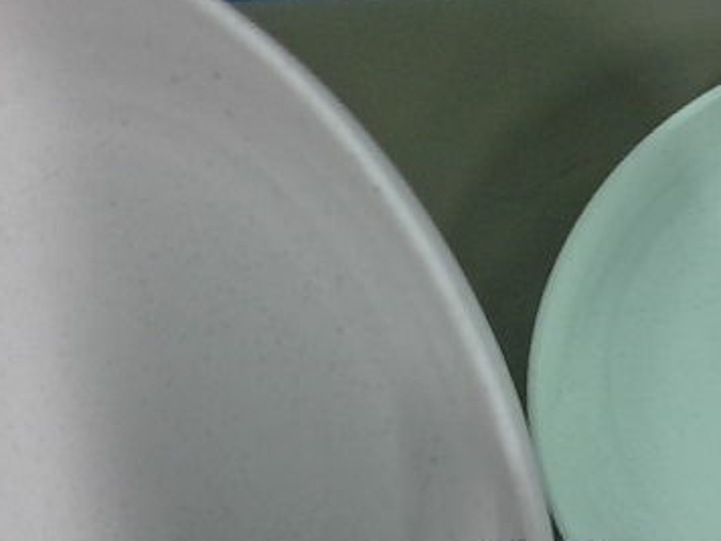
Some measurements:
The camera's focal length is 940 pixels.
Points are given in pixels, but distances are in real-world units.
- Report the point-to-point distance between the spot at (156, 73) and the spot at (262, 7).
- about 13.8cm
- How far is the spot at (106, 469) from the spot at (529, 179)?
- about 15.8cm
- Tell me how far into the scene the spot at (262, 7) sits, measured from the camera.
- about 30.2cm
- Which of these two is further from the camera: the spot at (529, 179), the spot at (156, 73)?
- the spot at (529, 179)
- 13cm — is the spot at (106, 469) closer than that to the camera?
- no
